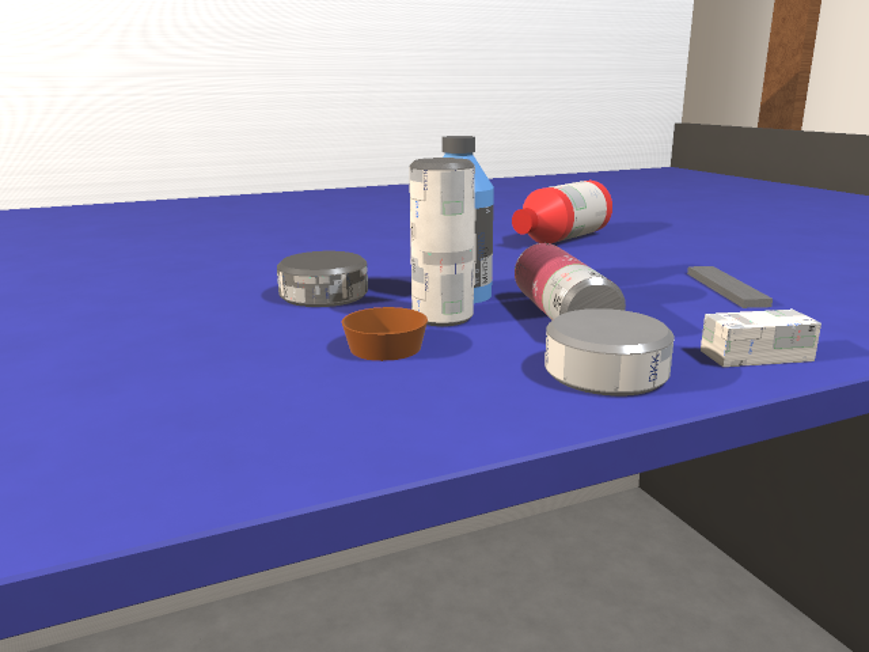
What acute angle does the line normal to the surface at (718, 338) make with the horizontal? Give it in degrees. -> around 0°
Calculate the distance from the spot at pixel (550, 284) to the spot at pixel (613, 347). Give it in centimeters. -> around 12.9 cm
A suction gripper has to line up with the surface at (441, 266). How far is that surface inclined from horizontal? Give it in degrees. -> around 90°
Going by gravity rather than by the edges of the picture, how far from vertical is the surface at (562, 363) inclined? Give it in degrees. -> around 0°
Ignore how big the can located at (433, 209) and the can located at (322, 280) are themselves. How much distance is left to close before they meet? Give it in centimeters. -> around 6.6 cm
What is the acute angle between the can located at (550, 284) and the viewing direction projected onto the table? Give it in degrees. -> around 10°
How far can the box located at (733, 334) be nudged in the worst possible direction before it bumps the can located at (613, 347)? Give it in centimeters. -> around 4.3 cm
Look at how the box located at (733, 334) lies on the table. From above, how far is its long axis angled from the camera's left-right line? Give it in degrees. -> around 8°
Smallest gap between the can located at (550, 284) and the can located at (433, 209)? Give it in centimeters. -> around 4.9 cm
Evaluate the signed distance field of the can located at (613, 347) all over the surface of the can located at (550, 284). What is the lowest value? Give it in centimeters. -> around 1.1 cm
